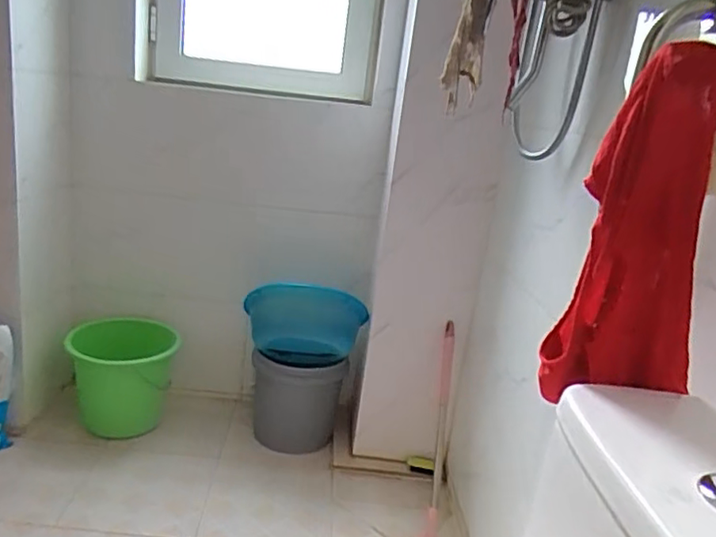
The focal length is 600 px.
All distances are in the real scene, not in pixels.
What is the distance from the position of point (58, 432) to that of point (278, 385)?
65.4 centimetres

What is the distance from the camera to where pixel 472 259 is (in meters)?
1.676

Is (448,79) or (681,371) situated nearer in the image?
(681,371)

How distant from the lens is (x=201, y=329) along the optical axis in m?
1.855

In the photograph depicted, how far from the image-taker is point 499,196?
4.381 feet

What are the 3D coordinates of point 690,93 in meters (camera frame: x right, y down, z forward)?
(0.277, -0.146, 0.516)

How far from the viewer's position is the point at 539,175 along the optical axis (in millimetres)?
1058

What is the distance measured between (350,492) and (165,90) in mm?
1253

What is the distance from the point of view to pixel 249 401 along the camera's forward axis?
1.833 meters

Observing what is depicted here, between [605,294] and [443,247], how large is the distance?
112.4cm

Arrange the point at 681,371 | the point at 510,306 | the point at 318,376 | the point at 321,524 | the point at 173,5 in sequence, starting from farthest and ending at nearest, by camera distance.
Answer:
1. the point at 173,5
2. the point at 318,376
3. the point at 321,524
4. the point at 510,306
5. the point at 681,371

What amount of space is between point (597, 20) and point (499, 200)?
0.525m

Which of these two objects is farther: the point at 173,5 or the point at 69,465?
the point at 173,5

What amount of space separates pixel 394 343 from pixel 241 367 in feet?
1.747

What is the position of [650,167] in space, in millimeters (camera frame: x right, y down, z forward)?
(246, -85, 519)

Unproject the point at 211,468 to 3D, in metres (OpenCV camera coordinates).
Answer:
(-0.395, 0.538, 1.591)

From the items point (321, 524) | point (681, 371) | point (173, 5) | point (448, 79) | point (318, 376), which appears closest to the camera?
point (681, 371)

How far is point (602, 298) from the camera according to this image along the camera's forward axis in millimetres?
569

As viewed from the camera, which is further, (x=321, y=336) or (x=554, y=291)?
(x=321, y=336)

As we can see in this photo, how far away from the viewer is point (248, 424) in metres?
1.761

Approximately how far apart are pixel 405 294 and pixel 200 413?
734mm

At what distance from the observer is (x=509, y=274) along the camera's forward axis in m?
1.283

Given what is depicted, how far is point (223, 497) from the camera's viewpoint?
1.459 metres
